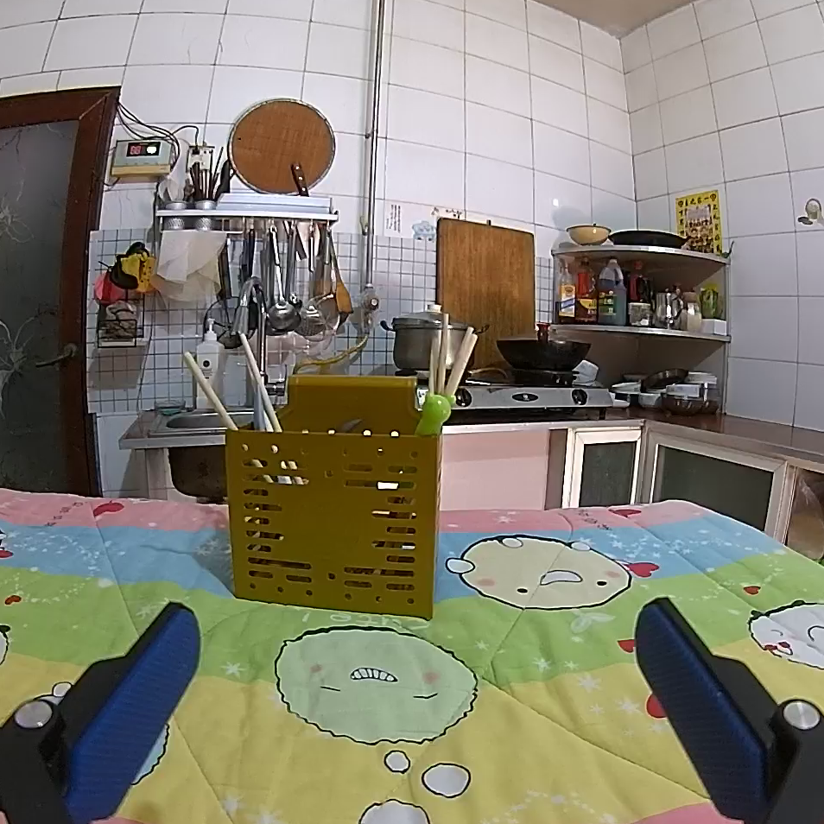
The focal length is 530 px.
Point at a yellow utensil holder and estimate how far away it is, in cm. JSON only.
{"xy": [333, 517], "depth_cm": 36.4}
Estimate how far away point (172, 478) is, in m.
1.232
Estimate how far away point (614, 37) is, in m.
2.057
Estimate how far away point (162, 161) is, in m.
1.403
